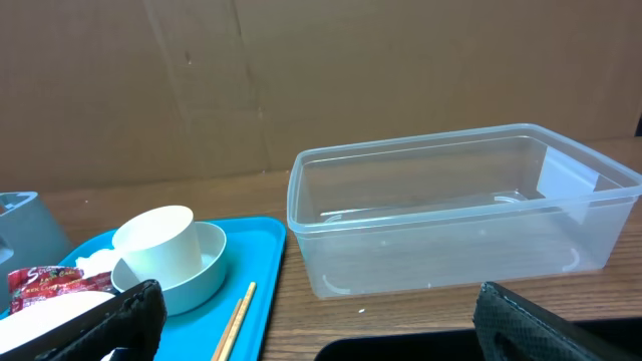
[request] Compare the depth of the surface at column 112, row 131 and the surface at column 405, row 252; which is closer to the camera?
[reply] The surface at column 405, row 252
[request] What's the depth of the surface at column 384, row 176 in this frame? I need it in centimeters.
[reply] Around 44.8 cm
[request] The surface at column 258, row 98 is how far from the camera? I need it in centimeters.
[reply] Around 59.0 cm
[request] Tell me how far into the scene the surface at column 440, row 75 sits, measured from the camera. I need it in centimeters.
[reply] Around 54.9 cm
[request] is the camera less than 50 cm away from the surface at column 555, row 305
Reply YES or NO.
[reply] YES
